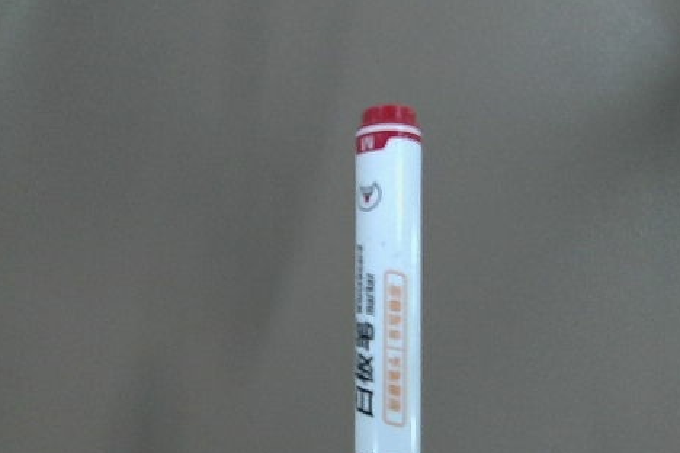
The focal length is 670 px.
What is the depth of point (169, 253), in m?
0.280
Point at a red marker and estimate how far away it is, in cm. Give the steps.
Pixel: (385, 375)
Opposite edges: (354, 369), (421, 369)
Span in pixels = 421 − 354 = 67 px
Actual span ≈ 1.4 cm
Depth = focal length × actual span ÷ span in pixels = 670 × 1.4 ÷ 67 = 14.0 cm
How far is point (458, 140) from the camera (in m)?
0.293
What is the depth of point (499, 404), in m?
0.282
